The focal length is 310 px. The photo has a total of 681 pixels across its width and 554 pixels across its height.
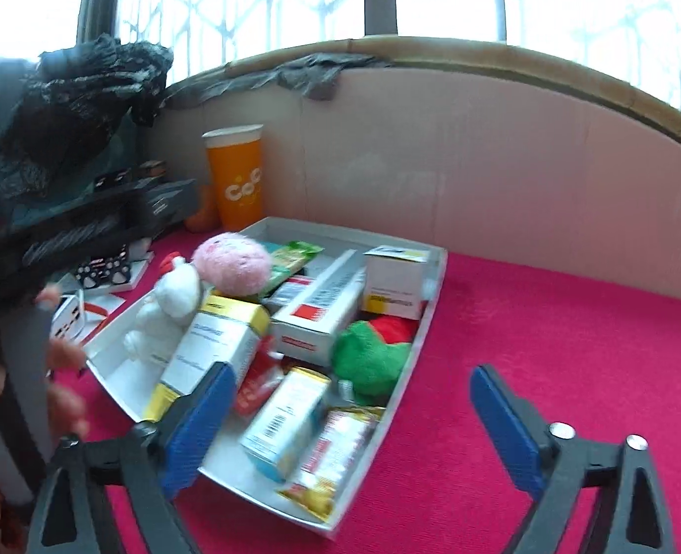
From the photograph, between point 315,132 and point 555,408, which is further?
point 315,132

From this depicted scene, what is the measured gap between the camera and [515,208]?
1.150ft

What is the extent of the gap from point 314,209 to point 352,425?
1.156 feet

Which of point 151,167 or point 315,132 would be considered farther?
point 151,167

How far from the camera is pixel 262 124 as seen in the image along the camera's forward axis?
0.418 meters

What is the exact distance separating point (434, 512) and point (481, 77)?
0.432 m

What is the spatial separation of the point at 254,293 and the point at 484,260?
12.15 inches

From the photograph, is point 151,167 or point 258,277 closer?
point 258,277

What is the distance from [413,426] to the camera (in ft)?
0.631

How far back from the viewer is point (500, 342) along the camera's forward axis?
0.255 meters

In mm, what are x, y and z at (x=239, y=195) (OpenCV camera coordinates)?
(-140, -113, 397)

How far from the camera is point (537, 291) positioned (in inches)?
12.70

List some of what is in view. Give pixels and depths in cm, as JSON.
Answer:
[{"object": "blue-and-white box", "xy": [286, 422], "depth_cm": 15.8}]

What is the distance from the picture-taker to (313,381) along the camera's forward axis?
0.602ft

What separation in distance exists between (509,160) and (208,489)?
1.477ft

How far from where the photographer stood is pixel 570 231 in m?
0.330

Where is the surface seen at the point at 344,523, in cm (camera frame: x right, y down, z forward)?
(0.1, 14.2, 13.4)

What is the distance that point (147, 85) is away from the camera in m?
0.357
